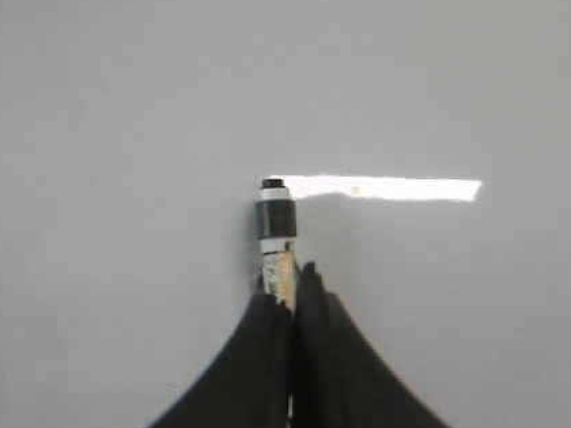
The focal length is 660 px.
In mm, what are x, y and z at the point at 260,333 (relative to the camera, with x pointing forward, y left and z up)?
(104, 4, -18)

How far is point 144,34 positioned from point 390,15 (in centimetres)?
14.8

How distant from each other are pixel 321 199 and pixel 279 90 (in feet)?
0.230

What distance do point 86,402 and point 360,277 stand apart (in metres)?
0.173

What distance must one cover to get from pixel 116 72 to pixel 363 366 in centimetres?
33.2

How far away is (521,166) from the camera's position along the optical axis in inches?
16.13

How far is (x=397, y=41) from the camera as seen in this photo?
0.403 metres

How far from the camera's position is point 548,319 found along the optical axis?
40.9cm

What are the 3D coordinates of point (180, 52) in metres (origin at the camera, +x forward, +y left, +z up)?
(0.392, 0.062, 0.096)

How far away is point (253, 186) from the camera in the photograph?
0.396 meters

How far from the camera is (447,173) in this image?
0.406 metres

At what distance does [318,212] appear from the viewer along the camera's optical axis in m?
0.399

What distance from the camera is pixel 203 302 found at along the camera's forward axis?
1.286ft

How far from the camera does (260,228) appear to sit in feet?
1.236

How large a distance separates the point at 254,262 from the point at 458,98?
0.526ft

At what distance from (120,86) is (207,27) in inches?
2.43

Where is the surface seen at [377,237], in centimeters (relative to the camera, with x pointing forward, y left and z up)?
(40.2, -5.5, -1.4)

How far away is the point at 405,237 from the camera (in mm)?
403
